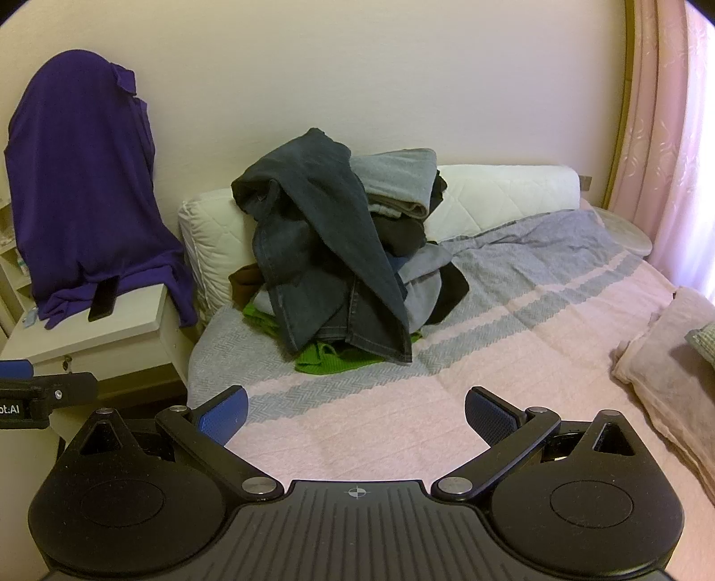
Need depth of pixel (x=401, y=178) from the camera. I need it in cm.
18.9 centimetres.
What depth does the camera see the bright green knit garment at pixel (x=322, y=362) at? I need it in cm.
18.8 centimetres.
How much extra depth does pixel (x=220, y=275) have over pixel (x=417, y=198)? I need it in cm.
4.8 centimetres.
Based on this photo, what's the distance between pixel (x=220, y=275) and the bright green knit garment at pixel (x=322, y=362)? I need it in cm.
10.6 centimetres.
